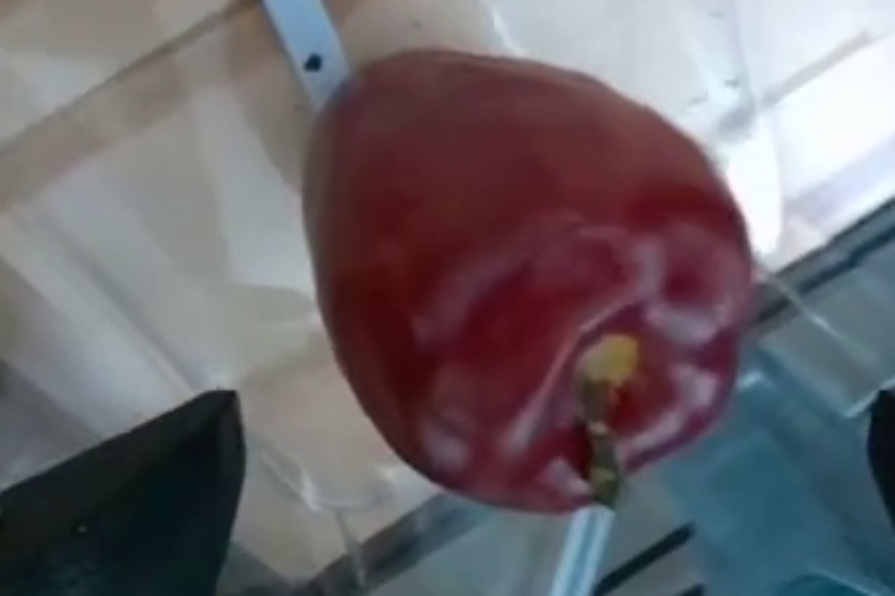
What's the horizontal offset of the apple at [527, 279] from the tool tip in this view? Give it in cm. 0.5 left
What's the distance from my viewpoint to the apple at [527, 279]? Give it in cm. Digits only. 10.5
